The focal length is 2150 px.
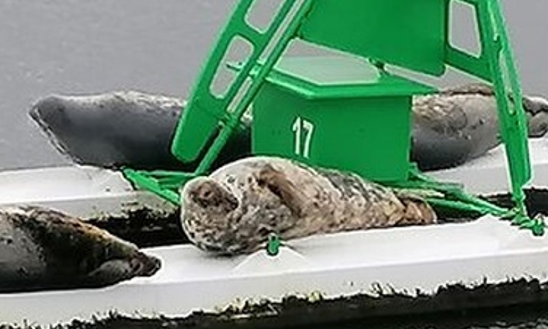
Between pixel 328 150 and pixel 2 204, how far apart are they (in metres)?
3.46

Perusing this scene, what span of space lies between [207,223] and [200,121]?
2.59 meters

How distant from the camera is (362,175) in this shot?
893 inches

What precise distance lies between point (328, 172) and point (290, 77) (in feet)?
4.17

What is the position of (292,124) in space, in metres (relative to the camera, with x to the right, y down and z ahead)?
(0.19, -0.42, 22.79)

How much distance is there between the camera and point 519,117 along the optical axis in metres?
22.5

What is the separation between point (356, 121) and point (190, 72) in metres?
8.56

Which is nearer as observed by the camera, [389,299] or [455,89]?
[389,299]

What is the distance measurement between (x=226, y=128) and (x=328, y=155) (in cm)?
119

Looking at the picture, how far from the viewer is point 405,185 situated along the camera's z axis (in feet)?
75.2

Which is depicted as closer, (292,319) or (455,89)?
(292,319)

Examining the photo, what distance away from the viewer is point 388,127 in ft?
74.5

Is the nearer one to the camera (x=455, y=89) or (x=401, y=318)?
(x=401, y=318)

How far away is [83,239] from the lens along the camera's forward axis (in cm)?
1979

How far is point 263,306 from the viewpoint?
67.6ft

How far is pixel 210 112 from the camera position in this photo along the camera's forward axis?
2301 cm

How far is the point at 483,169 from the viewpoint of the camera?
79.7 ft

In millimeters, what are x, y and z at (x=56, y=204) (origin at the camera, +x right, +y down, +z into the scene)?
(-2321, 426, 22833)

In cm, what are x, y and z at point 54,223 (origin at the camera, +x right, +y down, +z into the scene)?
(-202, 54, 1976)

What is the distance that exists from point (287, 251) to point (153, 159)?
3179 mm

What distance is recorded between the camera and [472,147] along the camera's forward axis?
24.4 meters
